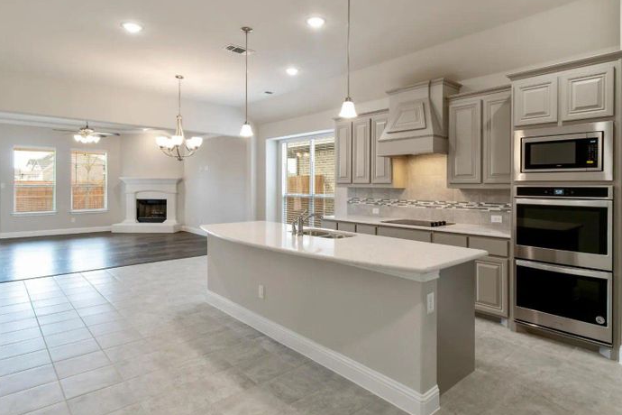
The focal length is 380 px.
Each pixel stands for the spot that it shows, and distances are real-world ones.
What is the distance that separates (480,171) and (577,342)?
1.69 metres

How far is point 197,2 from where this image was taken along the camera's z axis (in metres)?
3.11

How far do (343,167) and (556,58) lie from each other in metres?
2.81

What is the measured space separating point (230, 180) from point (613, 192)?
25.0 feet

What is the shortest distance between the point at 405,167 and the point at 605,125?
2.31 metres

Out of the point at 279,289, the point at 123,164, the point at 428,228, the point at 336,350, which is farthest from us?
the point at 123,164

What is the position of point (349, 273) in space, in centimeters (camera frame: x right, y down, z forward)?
(27, 45, 262)

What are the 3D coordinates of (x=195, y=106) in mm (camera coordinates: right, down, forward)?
(-2037, -1803, 6698)

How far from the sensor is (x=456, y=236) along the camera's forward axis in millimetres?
3668

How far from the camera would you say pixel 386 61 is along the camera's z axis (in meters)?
4.34

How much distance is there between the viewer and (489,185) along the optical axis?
3693 millimetres

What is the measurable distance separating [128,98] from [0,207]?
5588 mm

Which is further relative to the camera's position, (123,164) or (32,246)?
(123,164)

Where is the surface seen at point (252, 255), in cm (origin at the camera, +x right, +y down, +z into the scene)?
(-54, 45, 359)

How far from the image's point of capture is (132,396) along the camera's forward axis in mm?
2484

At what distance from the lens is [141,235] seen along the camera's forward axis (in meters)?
9.88

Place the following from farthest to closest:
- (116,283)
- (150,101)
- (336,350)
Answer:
1. (150,101)
2. (116,283)
3. (336,350)

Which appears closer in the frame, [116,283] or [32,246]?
[116,283]

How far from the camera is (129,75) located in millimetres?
5196

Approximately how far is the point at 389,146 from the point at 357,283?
2.38 metres

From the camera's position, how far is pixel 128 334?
3481 millimetres

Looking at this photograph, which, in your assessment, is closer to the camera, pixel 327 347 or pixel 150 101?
pixel 327 347

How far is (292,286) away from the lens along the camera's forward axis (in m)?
3.14
